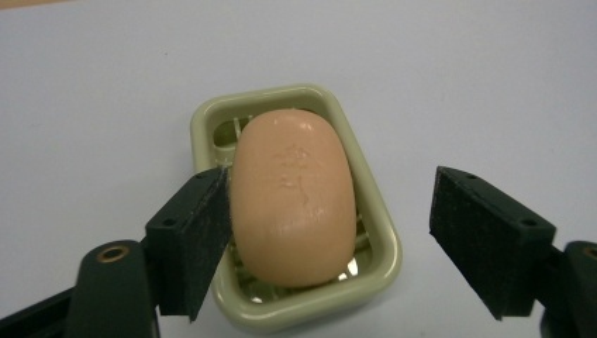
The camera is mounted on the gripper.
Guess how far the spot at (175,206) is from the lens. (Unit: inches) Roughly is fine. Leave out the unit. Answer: 3
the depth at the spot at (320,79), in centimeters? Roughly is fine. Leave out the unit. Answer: 23
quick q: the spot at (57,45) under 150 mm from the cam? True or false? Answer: False
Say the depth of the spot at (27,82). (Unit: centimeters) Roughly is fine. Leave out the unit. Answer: 21
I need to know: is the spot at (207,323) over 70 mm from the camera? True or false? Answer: True
